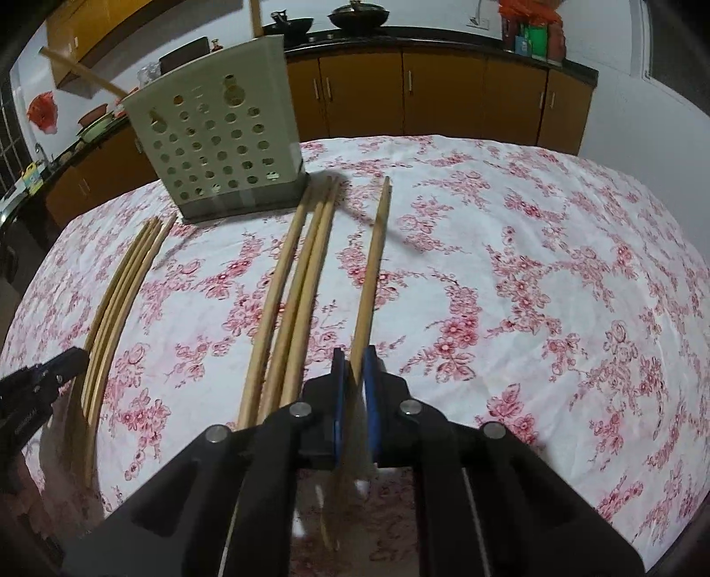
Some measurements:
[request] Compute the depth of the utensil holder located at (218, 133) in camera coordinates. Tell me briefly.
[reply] Around 162 mm.
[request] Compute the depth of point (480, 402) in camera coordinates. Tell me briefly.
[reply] Around 112 mm.
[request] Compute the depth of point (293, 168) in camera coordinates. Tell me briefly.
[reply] Around 200 mm.
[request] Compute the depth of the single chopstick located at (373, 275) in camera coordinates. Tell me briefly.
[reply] Around 164 mm.
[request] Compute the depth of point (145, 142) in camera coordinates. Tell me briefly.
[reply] Around 153 mm.
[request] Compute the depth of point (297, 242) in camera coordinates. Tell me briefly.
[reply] Around 193 mm.
